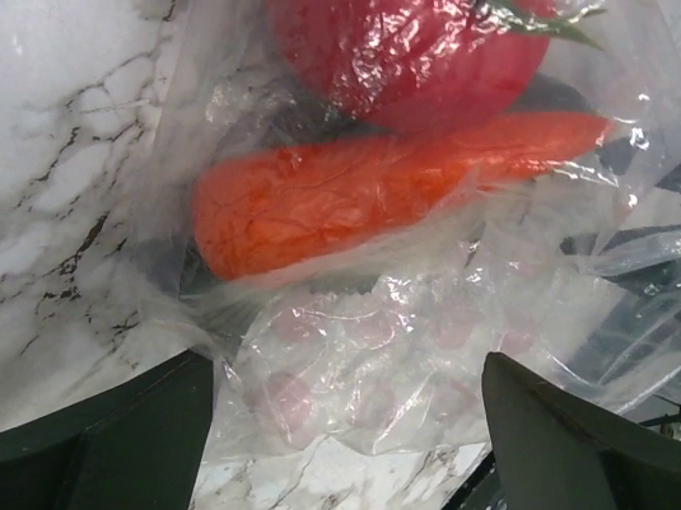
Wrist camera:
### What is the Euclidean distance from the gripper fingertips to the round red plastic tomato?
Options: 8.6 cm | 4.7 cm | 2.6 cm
8.6 cm

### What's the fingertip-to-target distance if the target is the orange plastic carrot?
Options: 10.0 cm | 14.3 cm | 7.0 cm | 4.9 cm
4.9 cm

